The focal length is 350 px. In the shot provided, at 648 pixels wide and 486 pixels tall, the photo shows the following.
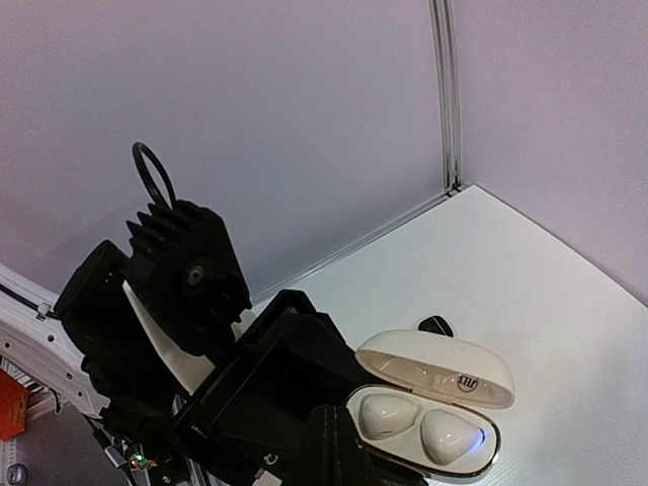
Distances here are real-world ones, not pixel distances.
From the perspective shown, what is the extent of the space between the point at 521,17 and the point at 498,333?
0.495 m

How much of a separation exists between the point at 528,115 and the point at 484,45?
0.148 m

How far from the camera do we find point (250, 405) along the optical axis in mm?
126

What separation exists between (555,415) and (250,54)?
0.663 metres

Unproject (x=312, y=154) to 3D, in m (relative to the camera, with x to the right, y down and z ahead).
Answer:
(-0.023, -0.153, 0.590)

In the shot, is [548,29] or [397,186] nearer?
[548,29]

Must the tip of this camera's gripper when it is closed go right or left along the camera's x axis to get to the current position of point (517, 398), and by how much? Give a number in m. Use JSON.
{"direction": "right", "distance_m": 0.260}

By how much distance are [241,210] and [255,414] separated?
1.607 ft

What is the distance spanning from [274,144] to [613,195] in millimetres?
558

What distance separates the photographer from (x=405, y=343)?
100 millimetres

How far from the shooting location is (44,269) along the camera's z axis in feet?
1.458

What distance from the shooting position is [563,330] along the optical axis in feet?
1.424

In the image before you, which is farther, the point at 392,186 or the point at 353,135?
the point at 392,186

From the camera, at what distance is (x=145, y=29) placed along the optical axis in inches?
14.01

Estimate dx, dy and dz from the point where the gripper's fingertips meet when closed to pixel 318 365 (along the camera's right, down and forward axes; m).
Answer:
(-0.004, -0.003, 0.041)

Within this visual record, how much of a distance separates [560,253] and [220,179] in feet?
2.013

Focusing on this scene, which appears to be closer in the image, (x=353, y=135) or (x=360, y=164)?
(x=353, y=135)

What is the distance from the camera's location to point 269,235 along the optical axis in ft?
2.096

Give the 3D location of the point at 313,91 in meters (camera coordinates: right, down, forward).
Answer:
(-0.020, -0.244, 0.526)

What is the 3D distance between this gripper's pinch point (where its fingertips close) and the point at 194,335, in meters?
0.055

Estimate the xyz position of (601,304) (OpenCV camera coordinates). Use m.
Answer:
(0.457, 0.103, 0.438)

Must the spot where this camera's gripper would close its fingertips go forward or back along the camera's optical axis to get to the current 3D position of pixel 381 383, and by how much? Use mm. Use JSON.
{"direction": "forward", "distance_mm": 25}

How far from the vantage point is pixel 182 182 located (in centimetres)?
50.3

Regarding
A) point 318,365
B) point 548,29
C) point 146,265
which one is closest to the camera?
point 146,265

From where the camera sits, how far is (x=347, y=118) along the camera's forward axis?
584mm

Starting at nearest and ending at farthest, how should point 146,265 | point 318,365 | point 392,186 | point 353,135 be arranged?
point 146,265
point 318,365
point 353,135
point 392,186

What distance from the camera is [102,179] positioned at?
43.6 cm
